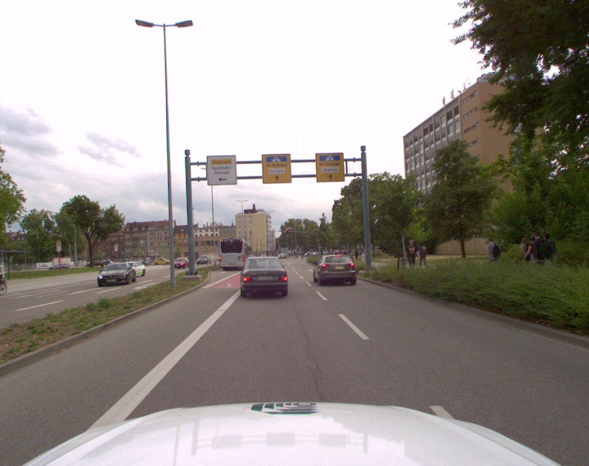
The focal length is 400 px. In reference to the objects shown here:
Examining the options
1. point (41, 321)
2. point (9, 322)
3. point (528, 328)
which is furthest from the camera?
point (9, 322)

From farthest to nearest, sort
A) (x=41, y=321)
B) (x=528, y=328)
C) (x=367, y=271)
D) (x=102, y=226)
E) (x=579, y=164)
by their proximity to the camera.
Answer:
(x=102, y=226)
(x=579, y=164)
(x=367, y=271)
(x=41, y=321)
(x=528, y=328)

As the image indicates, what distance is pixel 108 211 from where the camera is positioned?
2330 inches

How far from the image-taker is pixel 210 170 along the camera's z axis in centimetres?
2372

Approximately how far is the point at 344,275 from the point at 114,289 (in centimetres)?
1231

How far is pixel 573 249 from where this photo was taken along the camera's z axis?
15.3 m

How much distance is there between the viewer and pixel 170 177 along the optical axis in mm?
18445

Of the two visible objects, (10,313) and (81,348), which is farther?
(10,313)

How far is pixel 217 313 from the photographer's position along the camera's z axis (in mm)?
10256

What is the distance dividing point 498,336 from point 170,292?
40.3 feet

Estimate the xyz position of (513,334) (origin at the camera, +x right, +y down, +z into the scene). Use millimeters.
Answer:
(3785, 1734, 7028)

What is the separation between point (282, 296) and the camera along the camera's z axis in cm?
1396

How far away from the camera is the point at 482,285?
374 inches

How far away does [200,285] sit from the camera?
1857 centimetres

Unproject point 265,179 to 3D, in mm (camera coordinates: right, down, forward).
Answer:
(-1813, -3129, 24088)

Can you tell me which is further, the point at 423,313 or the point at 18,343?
the point at 423,313

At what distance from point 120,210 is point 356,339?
2414 inches

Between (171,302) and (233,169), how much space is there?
1267cm

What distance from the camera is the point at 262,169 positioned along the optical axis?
24133mm

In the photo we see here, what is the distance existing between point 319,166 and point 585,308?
62.5 feet

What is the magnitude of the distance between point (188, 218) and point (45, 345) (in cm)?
1781

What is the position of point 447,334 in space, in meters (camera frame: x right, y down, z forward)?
(2.71, 1.78, 7.17)

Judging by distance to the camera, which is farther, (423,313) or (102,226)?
(102,226)
